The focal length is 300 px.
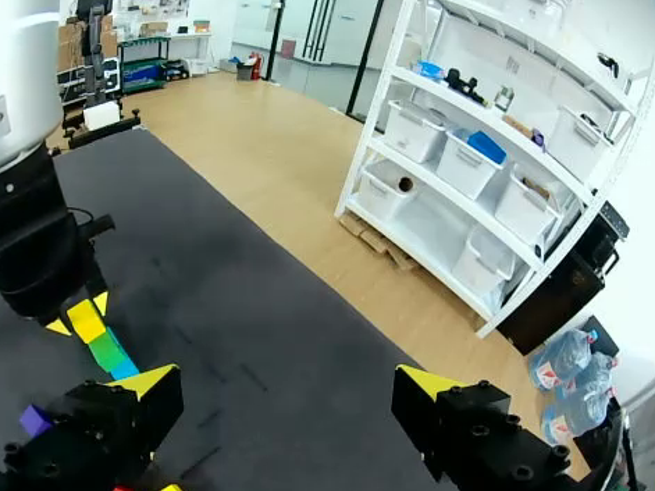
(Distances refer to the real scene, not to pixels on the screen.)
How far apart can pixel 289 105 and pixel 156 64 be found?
1687 mm

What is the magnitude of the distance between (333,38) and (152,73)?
2116mm

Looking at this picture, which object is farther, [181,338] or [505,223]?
[505,223]

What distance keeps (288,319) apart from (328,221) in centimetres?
136.6

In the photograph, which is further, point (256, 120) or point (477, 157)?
point (256, 120)

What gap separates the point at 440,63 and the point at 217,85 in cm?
275.5

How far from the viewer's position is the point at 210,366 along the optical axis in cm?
31.1

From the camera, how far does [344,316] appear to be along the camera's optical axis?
41.9cm

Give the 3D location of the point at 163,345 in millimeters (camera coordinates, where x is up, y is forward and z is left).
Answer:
(-123, 309, 202)

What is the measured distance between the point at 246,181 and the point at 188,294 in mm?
1558

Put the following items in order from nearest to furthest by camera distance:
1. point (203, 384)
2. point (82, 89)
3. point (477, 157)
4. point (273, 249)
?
1. point (203, 384)
2. point (273, 249)
3. point (477, 157)
4. point (82, 89)

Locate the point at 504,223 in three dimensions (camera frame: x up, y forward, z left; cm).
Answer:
(11.4, 116.9, -80.8)

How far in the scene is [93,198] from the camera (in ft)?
1.459

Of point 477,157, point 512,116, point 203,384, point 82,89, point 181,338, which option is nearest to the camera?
point 203,384

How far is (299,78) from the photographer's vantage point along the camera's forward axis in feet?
10.988

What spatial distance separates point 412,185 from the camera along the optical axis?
1.369 m

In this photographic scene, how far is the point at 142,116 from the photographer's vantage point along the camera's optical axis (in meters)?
2.156

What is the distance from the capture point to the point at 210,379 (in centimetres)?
29.9

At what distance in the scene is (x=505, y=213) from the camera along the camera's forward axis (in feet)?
3.768

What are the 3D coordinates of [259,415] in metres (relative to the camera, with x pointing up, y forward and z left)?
(-0.192, 0.287, 0.074)

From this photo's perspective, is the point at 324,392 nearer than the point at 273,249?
Yes

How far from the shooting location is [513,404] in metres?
1.115

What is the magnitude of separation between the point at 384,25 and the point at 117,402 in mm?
3341
